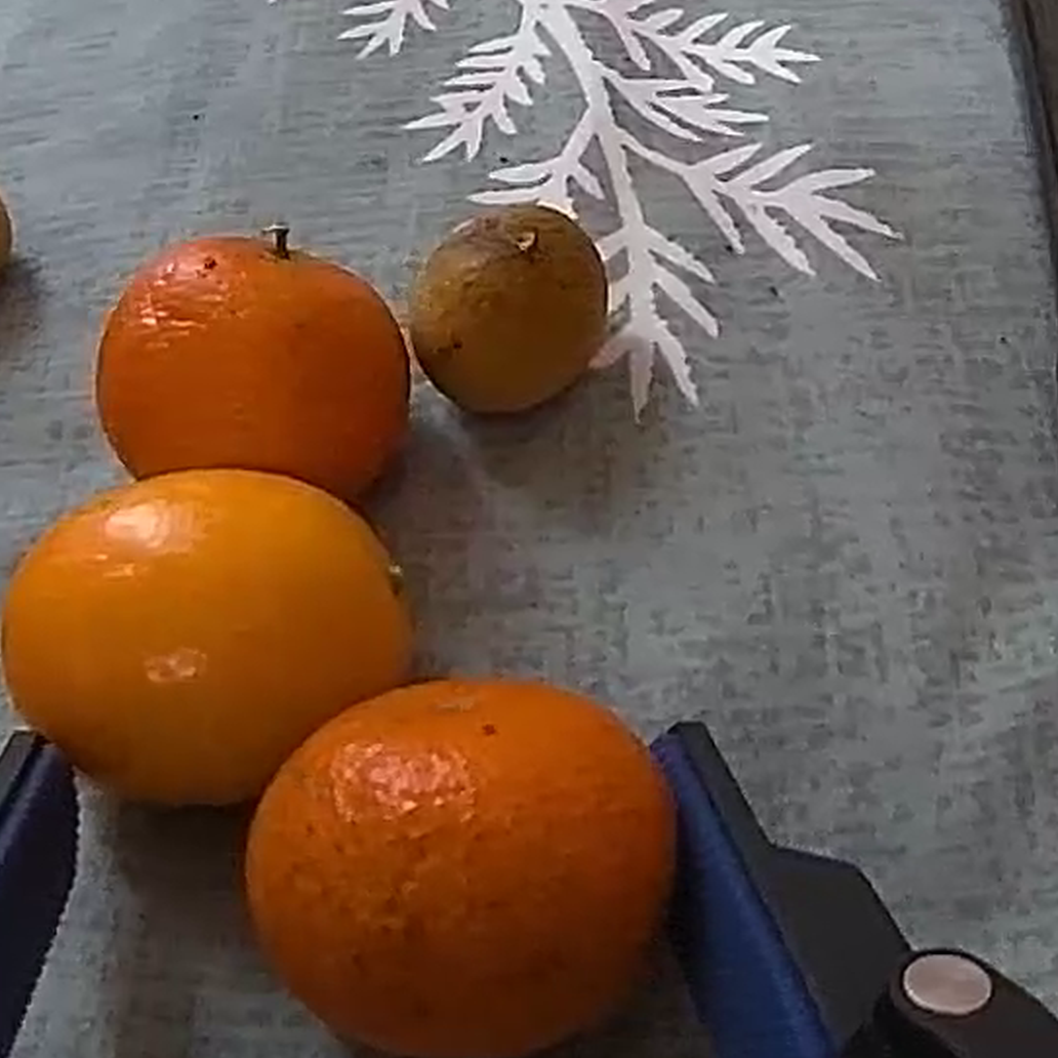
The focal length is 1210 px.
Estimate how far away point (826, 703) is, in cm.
12.5
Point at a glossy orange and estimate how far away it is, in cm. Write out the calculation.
Pixel: (244, 348)
Opposite edges: (101, 341), (409, 378)
Size in pixels = √((409 − 101)² + (378 − 341)²) = 310 px
Physical size ≈ 3.8 cm
Distance = focal length × physical size ÷ size in pixels = 1210 × 3.8 ÷ 310 = 14.8 cm
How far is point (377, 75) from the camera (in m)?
0.22
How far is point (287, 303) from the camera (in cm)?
14.3
